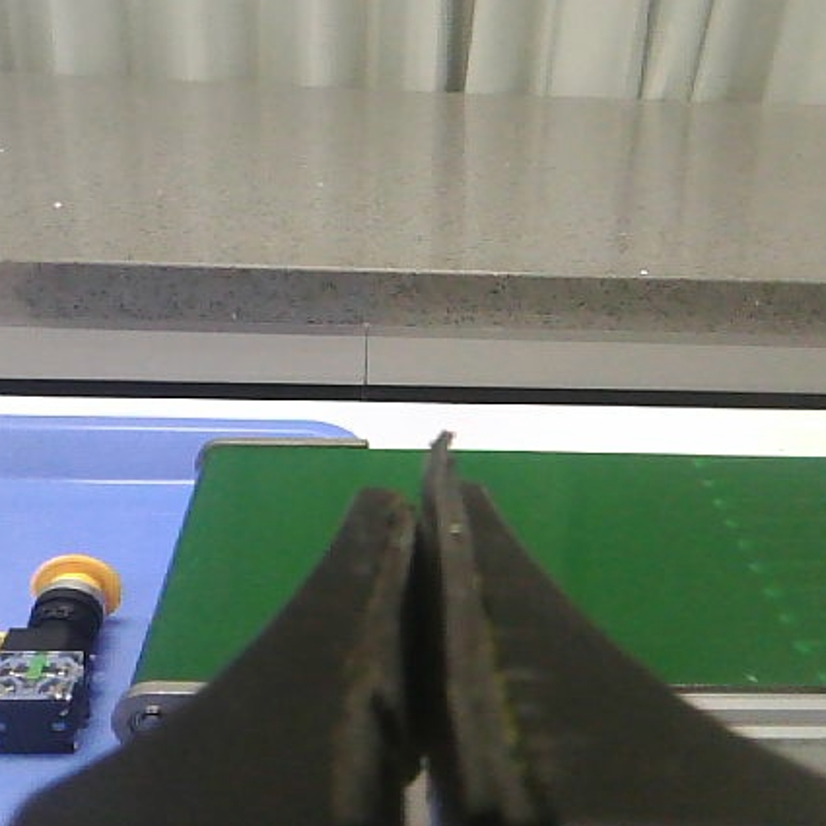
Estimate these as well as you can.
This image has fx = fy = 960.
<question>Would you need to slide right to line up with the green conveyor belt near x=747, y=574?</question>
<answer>Yes</answer>
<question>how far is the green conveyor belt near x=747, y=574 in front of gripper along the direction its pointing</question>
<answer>8.7in</answer>
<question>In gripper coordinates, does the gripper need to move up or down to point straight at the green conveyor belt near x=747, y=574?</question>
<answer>Down</answer>
